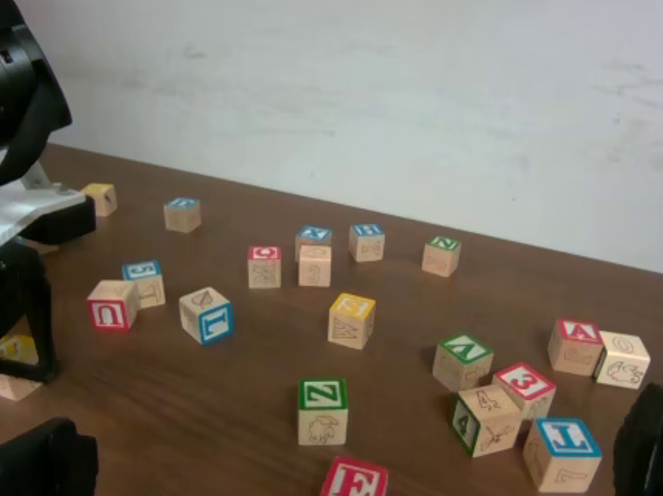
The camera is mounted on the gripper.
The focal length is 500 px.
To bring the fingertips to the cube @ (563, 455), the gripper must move 131 mm right, 144 mm down and 142 mm forward.
